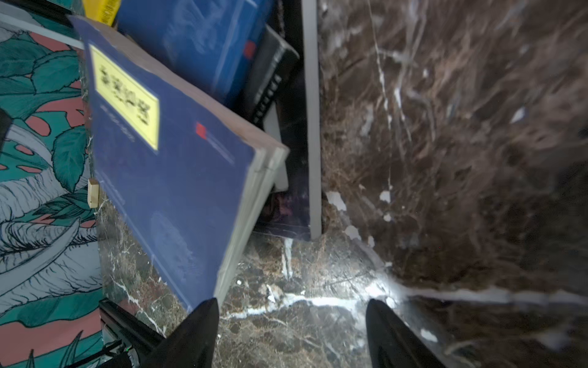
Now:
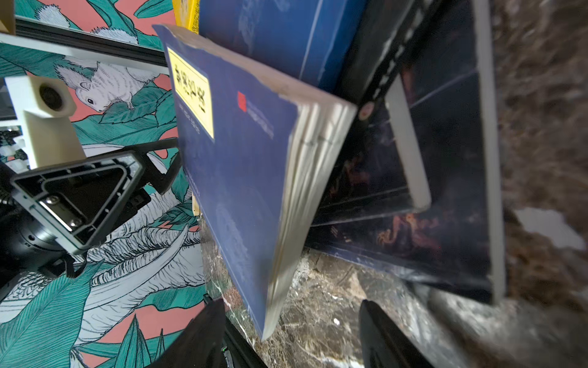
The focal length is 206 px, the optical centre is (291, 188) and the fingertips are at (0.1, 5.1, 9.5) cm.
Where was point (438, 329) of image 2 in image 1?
[295, 267]
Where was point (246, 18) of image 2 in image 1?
[170, 40]
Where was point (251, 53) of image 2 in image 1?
[174, 66]
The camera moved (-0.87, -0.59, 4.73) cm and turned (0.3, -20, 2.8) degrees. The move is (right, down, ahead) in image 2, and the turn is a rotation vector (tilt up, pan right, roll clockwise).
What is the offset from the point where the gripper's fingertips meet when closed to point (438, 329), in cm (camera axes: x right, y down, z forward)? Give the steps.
Same point in image 1: (295, 267)
Lens distortion: small
Without the rotation = (295, 267) rotated by (-0.3, 20, -2.8) degrees = (375, 272)
Parallax in x = 375 - 438 = -63 px
Pixels from centre = 375 - 291 = 84 px
Depth = (focal length * move right - pixels from centre * move ahead) / parallax = (206 * (-0.87) - 84 * 4.73) / (-63) = (-179.22 - 397.32) / (-63) = -576.54 / (-63) = 9.2 cm
Right of the camera ~ 6.6 cm
Down from the camera ~ 5.8 cm
Offset = (right, down, depth) - fingertips = (6.6, 5.8, 9.2) - (0.1, 5.1, 9.5) = (6.5, 0.7, -0.3) cm
Between the fingers? no
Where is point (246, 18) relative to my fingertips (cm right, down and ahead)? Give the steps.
Same point in image 1: (170, 40)
Lens distortion: small
Without the rotation = (170, 40) rotated by (-0.3, 20, -2.8) degrees = (247, 64)
Parallax in y = 64 - 18 = 46 px
Pixels from centre = 64 - 188 = -124 px
Depth = (focal length * move down - pixels from centre * move ahead) / parallax = (206 * (-0.59) - (-124) * 4.73) / 46 = (-121.54 - (-586.52)) / 46 = 464.98 / 46 = 10.1 cm
Right of the camera ~ -2.2 cm
Down from the camera ~ -7.8 cm
Offset = (right, down, depth) - fingertips = (-2.2, -7.8, 10.1) - (0.1, 5.1, 9.5) = (-2.3, -12.9, 0.6) cm
Between the fingers? no
